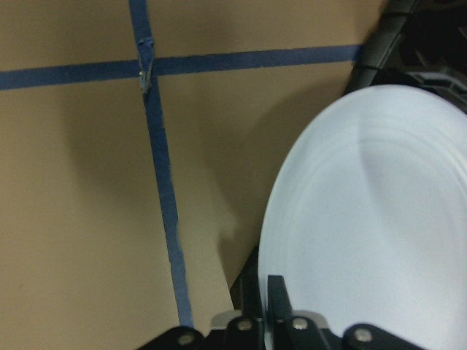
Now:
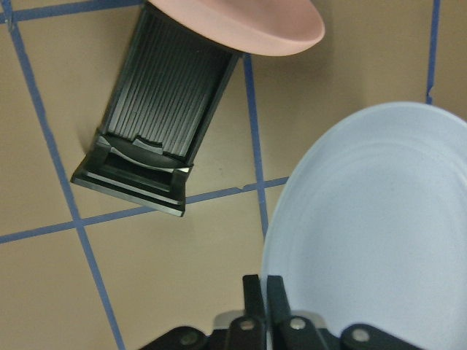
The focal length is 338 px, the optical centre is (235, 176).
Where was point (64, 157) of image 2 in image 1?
[196, 290]
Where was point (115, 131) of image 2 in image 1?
hidden
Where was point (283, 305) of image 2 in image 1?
on the gripper
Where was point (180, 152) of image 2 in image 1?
hidden
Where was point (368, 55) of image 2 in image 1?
out of view
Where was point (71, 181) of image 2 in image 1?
out of view
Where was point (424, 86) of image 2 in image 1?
out of view
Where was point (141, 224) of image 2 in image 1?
out of view
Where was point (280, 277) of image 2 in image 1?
on the gripper
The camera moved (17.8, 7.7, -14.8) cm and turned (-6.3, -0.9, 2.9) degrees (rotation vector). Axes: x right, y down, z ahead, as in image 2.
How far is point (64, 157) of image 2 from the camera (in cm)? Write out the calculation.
Match in image 1: (196, 290)
Lens distortion: small
Corrected for the turn = (196, 290) rotated by (6.3, 0.9, -2.9) degrees = (207, 251)
Shift in x = 207 − 64 = 143 px
Pixels from centre = 207 − 235 = -28 px
Depth = (focal length × move right − pixels from centre × move ahead) / shift = (338 × 17.8 − (-28) × (-14.8)) / 143 = (6016.4 − 414.4) / 143 = 5602 / 143 = 39.2 cm
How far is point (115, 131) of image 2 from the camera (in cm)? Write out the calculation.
Match in image 1: hidden, so can't triangulate
Estimated depth ≈ 38.1 cm
